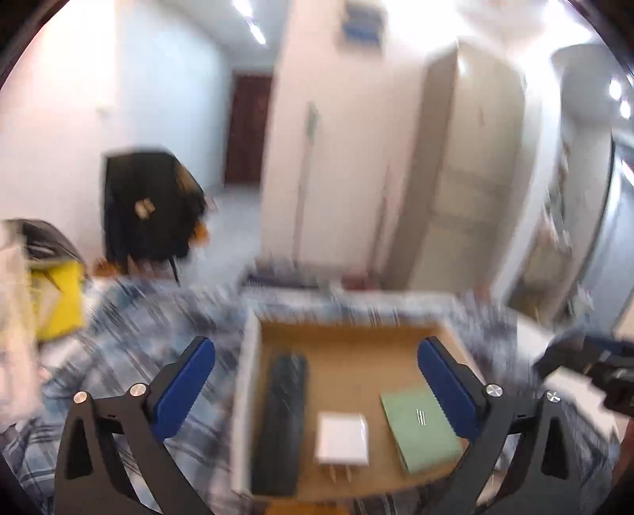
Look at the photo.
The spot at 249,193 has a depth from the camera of three hundred ninety-seven centimetres.
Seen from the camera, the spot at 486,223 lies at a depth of one hundred fifteen centimetres.
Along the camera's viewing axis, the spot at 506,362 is twenty-three centimetres out.
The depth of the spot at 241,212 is three hundred two centimetres.
